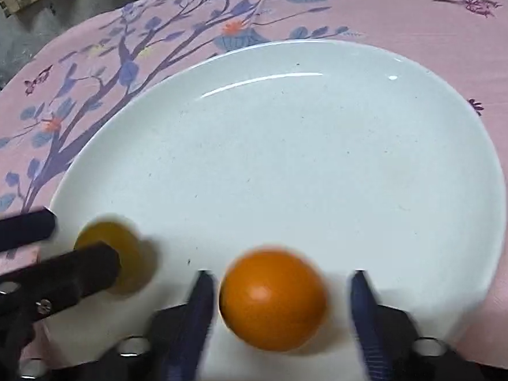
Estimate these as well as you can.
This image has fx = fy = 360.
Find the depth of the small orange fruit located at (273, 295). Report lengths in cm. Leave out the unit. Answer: 11.4
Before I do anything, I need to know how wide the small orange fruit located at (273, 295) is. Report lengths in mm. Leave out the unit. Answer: 38
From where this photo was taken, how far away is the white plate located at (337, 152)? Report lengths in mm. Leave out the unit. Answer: 207
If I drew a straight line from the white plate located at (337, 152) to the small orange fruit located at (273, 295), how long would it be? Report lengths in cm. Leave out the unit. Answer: 11.4
